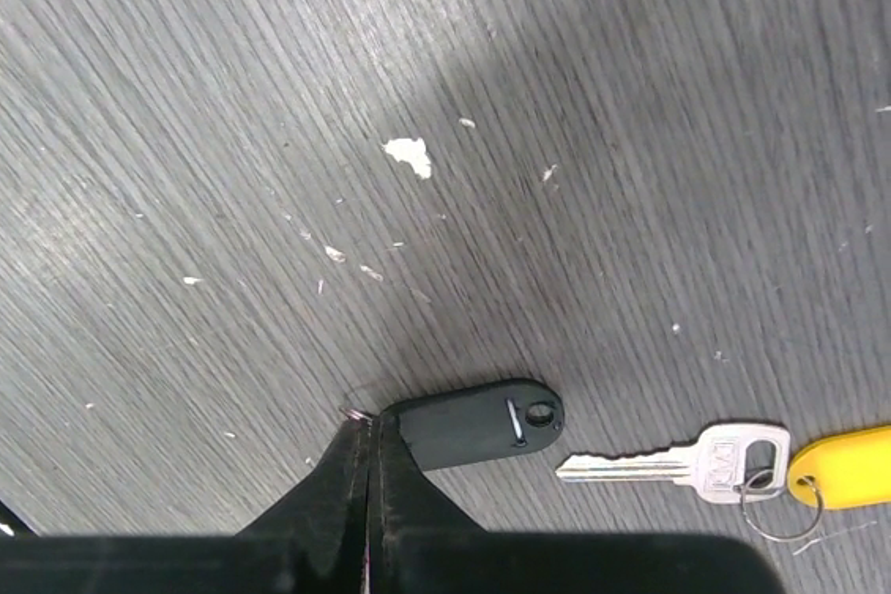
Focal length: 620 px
<question>Scanning the image left to right, which of the yellow tag located at (847, 464) or the small silver key located at (710, 464) would the arm reach last?
a: the yellow tag
b: the small silver key</question>
<answer>a</answer>
<question>Turn this picture through a half turn: is the yellow tag located at (847, 464) then on the right or left of it?
a: left
b: right</question>
<answer>a</answer>
<question>Which way, right or left, would I slide the gripper in a photo edit to move it toward the small silver key located at (710, 464)?
a: left
b: right</question>
<answer>b</answer>
